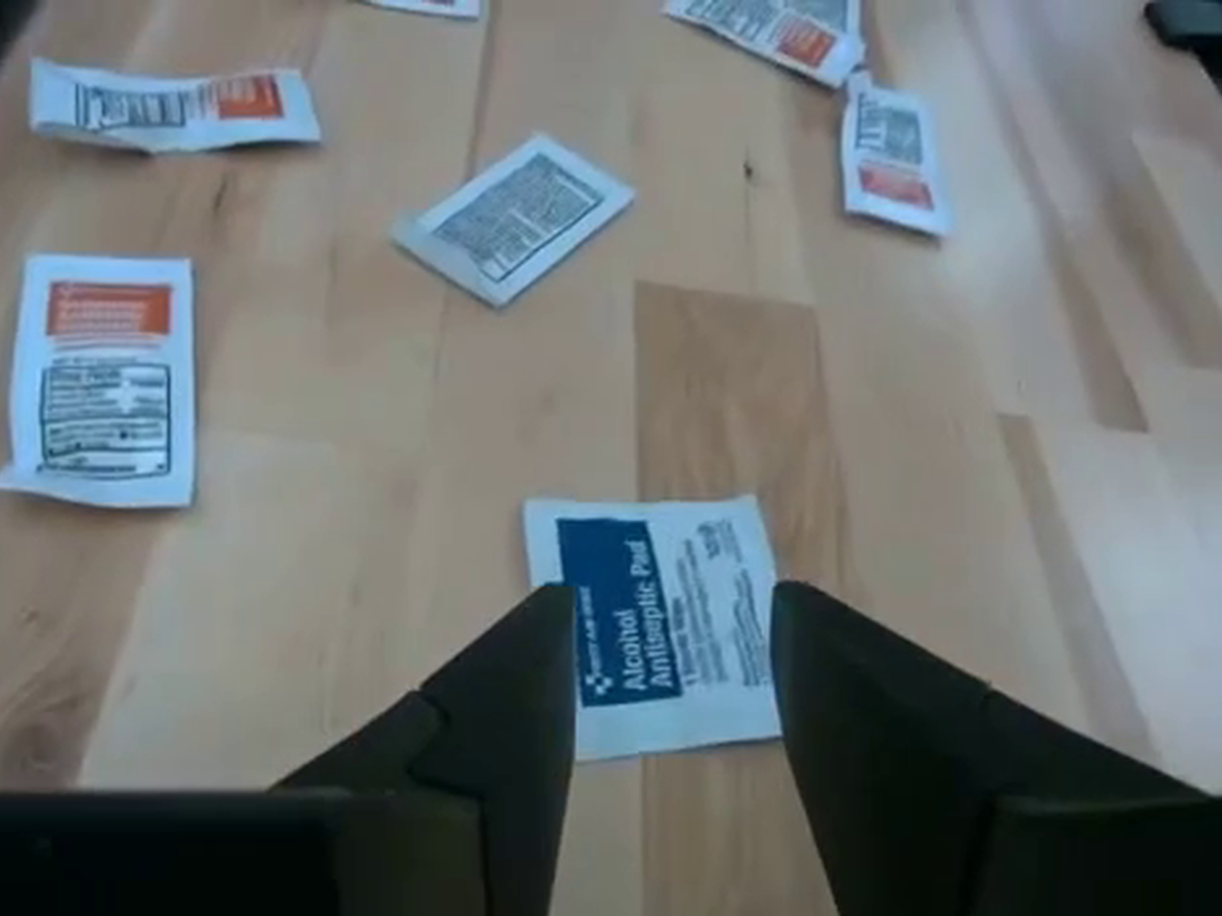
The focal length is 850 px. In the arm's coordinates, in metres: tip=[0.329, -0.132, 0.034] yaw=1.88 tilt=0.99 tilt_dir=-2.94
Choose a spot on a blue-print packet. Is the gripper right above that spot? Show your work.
Blue-print packet: at (663, 626)
Going straight down, the gripper lands at: (620, 740)
Error right in the picture ≈ 0.008 m
Error up in the picture ≈ 0.022 m
Picture right, in the arm's axes = (cos(yaw), sin(yaw)) = (cos(1.88), sin(1.88)) = (-0.304, 0.953)
Picture up, in the arm's axes = (-sin(yaw), cos(yaw)) = (-0.953, -0.304)
Move = error right × picture right + error up × picture up = 0.008 × (-0.304, 0.953) + 0.022 × (-0.953, -0.304) = (-0.023, 0.001) m
Goal = tip + move = (0.329, -0.132) + (-0.023, 0.001) = (0.306, -0.131) m
Distance to move = √((-0.023)² + 0.001²) = 0.023 m
Lined up (within 0.02 m)? 0.023 ≥ 0.02, so no
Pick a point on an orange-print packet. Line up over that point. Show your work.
Orange-print packet: at (100, 378)
Going straight down, the gripper lands at: (620, 740)
Error right in the picture ≈ -0.102 m
Error up in the picture ≈ 0.062 m
Picture right, in the arm's axes = (cos(yaw), sin(yaw)) = (cos(1.88), sin(1.88)) = (-0.304, 0.953)
Picture up, in the arm's axes = (-sin(yaw), cos(yaw)) = (-0.953, -0.304)
Move = error right × picture right + error up × picture up = -0.102 × (-0.304, 0.953) + 0.062 × (-0.953, -0.304) = (-0.028, -0.116) m
Goal = tip + move = (0.329, -0.132) + (-0.028, -0.116) = (0.301, -0.248) m
Distance to move = √((-0.028)² + (-0.116)²) = 0.119 m
Already lined up (within 0.02 m)? 0.119 ≥ 0.02, so no
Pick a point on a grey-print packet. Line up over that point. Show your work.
Grey-print packet: at (516, 215)
Going straight down, the gripper lands at: (620, 740)
Error right in the picture ≈ -0.026 m
Error up in the picture ≈ 0.125 m
Picture right, in the arm's axes = (cos(yaw), sin(yaw)) = (cos(1.88), sin(1.88)) = (-0.304, 0.953)
Picture up, in the arm's axes = (-sin(yaw), cos(yaw)) = (-0.953, -0.304)
Move = error right × picture right + error up × picture up = -0.026 × (-0.304, 0.953) + 0.125 × (-0.953, -0.304) = (-0.111, -0.063) m
Goal = tip + move = (0.329, -0.132) + (-0.111, -0.063) = (0.218, -0.195) m
Distance to move = √((-0.111)² + (-0.063)²) = 0.128 m
Already lined up (within 0.02 m)? 0.128 ≥ 0.02, so no
